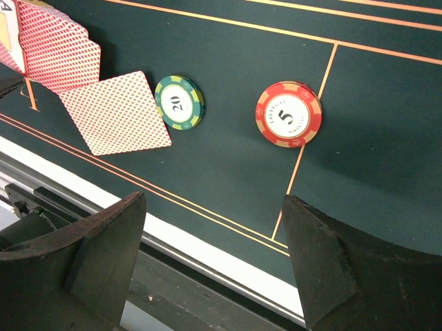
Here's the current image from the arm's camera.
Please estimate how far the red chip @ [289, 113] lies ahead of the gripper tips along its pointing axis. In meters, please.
0.04 meters
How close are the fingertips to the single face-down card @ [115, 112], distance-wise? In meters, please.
0.13 meters
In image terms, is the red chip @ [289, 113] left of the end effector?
No
